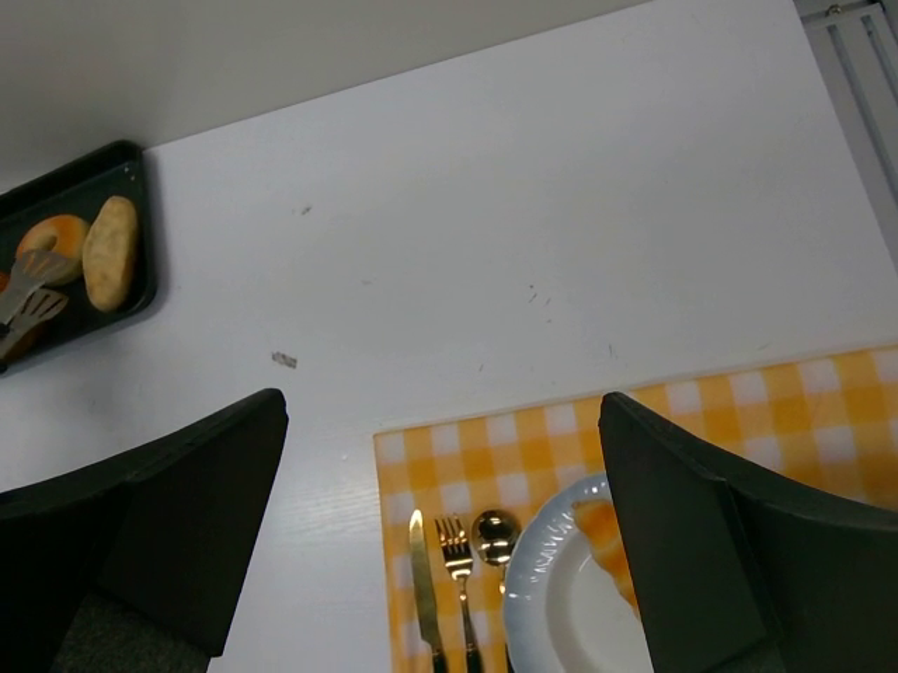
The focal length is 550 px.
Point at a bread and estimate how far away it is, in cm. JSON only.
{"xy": [110, 246], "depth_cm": 61.2}
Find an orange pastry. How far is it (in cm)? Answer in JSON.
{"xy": [594, 515], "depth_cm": 39.8}
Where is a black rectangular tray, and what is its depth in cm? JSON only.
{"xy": [76, 188], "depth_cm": 69.7}
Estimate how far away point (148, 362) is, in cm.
60.3
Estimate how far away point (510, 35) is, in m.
0.586
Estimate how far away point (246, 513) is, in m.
0.125
